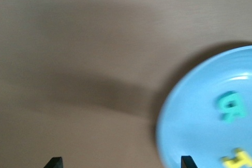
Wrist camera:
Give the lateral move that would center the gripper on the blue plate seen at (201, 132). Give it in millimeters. 91 mm to the right
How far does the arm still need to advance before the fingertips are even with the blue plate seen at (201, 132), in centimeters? roughly 7.5 cm
